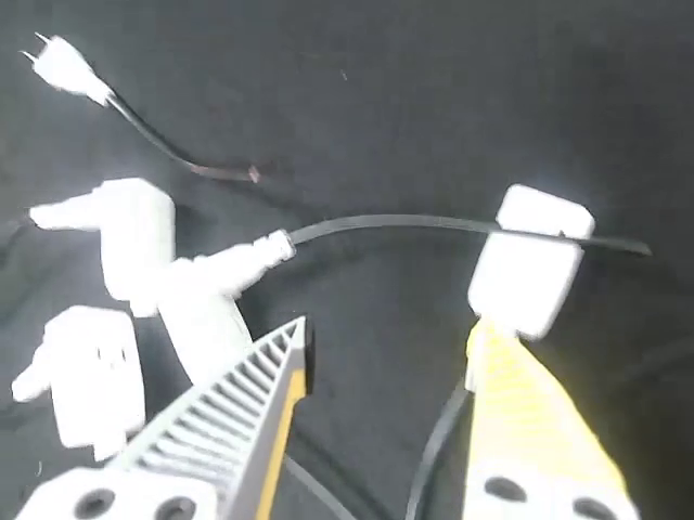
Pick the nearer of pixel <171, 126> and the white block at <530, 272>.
white block at <530, 272>
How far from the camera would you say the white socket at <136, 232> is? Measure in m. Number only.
0.21
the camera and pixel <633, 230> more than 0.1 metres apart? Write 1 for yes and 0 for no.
1
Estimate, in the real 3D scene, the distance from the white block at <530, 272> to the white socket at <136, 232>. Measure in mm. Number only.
158
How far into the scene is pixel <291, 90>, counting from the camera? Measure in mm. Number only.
235
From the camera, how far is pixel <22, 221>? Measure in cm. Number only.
26
